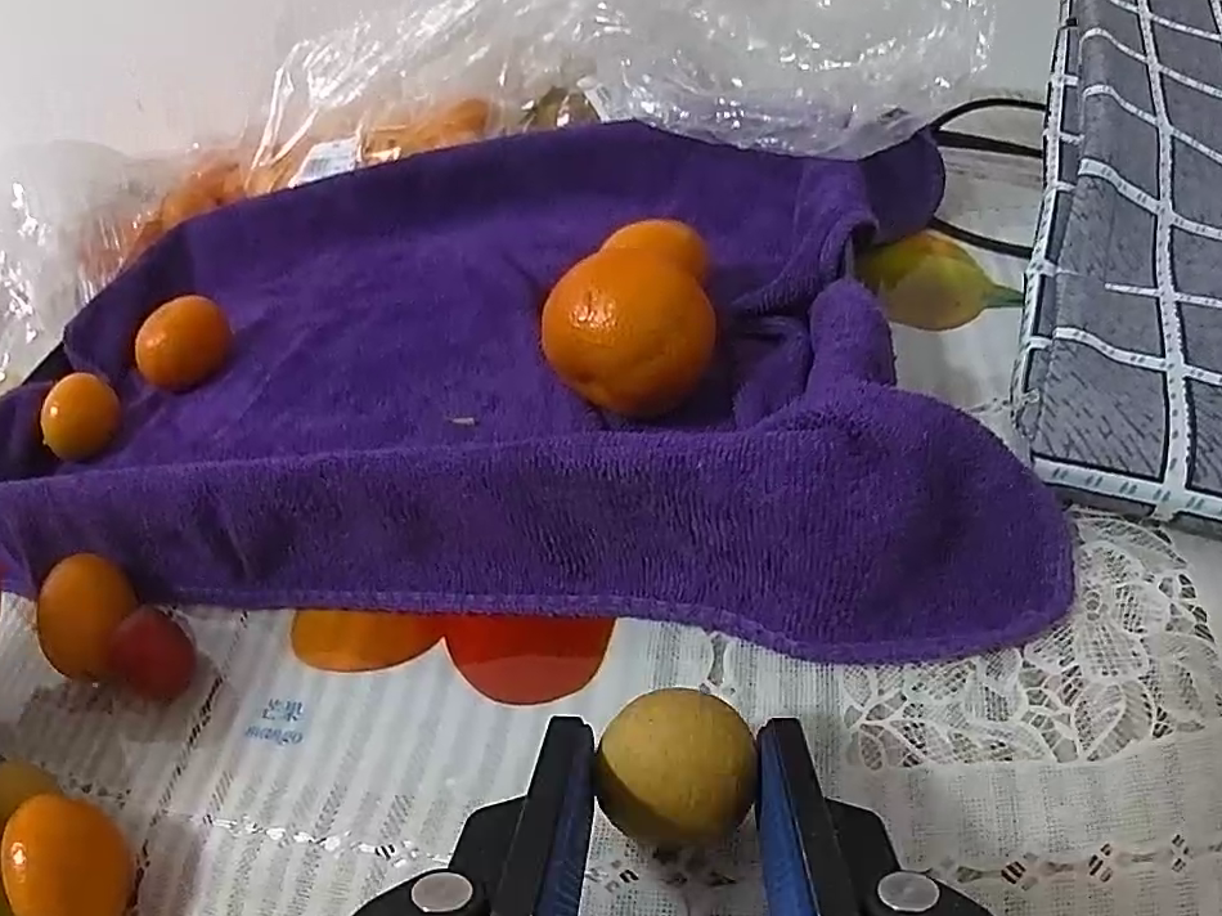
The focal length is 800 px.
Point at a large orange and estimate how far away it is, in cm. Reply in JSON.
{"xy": [627, 317], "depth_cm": 17.9}
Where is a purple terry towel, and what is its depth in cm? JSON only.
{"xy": [483, 515], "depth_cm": 15.7}
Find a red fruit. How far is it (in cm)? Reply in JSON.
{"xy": [147, 649], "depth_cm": 16.1}
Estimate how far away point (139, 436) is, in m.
0.253
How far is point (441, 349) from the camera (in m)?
0.246
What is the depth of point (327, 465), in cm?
15.7
